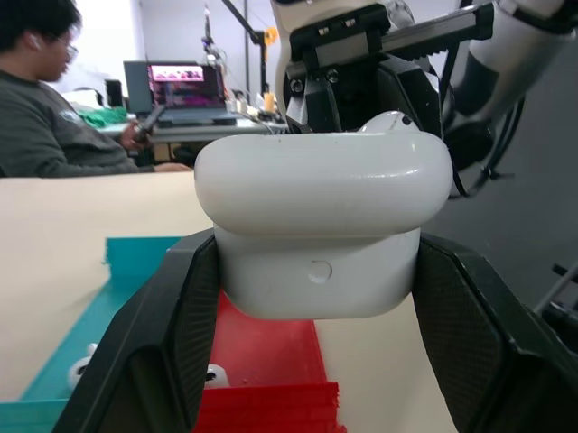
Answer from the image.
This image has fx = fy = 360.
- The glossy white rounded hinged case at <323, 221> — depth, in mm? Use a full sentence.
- Measured from the camera, the glossy white rounded hinged case at <323, 221> is 74 mm away.
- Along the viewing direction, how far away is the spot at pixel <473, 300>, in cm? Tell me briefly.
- The depth of the spot at pixel <473, 300> is 6.4 cm.
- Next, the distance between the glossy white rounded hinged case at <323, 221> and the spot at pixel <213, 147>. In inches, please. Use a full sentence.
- The distance separating the glossy white rounded hinged case at <323, 221> and the spot at pixel <213, 147> is roughly 1.1 in.
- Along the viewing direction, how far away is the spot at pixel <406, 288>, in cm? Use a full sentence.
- Looking through the camera, the spot at pixel <406, 288> is about 9.1 cm away.
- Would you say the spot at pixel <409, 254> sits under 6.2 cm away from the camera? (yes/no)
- no
